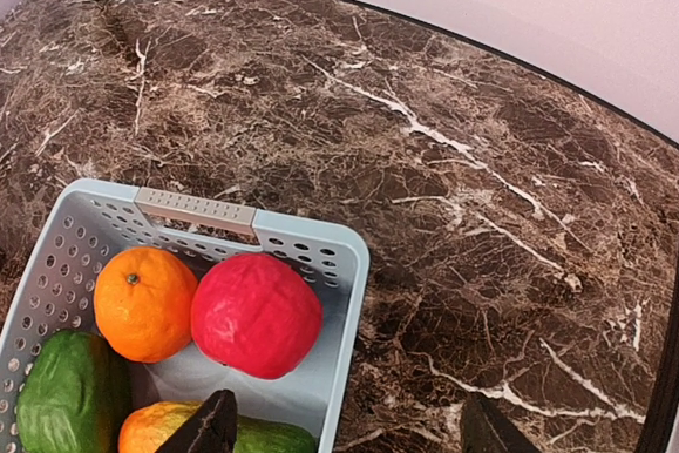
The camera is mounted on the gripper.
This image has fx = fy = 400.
width (the red ball at (256, 311)):
3 inches
the orange ball at (146, 288) depth estimate:
8 inches
